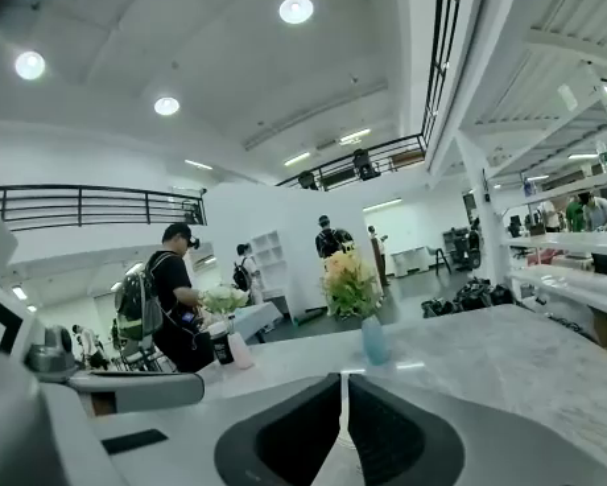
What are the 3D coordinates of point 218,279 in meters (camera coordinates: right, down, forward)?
(-2.049, 0.812, 4.679)

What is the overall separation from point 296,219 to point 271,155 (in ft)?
12.417

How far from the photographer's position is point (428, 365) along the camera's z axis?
0.324m

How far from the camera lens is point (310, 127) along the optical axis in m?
5.993

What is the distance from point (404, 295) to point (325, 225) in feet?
6.597

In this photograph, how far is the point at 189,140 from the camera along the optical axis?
506.1cm

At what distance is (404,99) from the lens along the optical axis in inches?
179.87

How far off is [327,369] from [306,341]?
0.263m

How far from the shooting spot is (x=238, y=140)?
6237 millimetres

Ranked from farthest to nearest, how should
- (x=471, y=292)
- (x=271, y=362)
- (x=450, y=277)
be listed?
(x=450, y=277)
(x=471, y=292)
(x=271, y=362)

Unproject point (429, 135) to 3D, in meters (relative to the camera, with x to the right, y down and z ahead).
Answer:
(2.683, -2.559, 3.772)

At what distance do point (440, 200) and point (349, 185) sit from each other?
8.239 feet

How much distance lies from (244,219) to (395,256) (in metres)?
3.892

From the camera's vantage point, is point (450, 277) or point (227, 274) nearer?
point (450, 277)

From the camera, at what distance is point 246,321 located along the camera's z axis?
1562 millimetres

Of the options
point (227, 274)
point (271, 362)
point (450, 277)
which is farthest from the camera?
point (227, 274)

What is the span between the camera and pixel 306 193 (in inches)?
162.46

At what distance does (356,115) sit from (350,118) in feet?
0.688

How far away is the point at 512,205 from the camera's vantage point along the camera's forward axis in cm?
175.6

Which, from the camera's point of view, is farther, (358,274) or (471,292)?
(471,292)

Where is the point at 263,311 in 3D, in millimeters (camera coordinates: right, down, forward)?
(-391, 623, 1811)

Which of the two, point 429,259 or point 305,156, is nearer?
point 429,259

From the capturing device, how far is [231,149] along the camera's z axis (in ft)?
20.365
